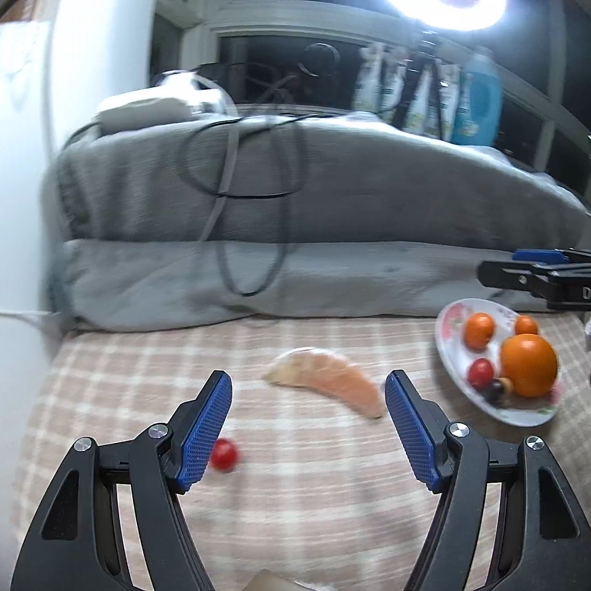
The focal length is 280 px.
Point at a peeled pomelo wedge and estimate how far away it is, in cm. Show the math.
Location: (330, 381)
Opposite edges: (323, 396), (338, 353)
Size in pixels = √((338 − 323)² + (396 − 353)²) = 46 px
True size ≈ 4.0 cm
Depth = focal length × true size ÷ size in pixels = 280 × 4.0 ÷ 46 = 24.3 cm
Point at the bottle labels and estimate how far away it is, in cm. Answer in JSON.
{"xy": [468, 130], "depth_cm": 51.3}
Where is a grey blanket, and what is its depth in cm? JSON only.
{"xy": [314, 218], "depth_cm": 29.7}
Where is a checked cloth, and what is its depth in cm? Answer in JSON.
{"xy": [292, 500], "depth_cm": 16.6}
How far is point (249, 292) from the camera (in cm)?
28.1
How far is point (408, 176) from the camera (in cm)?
27.2
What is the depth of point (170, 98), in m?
0.212
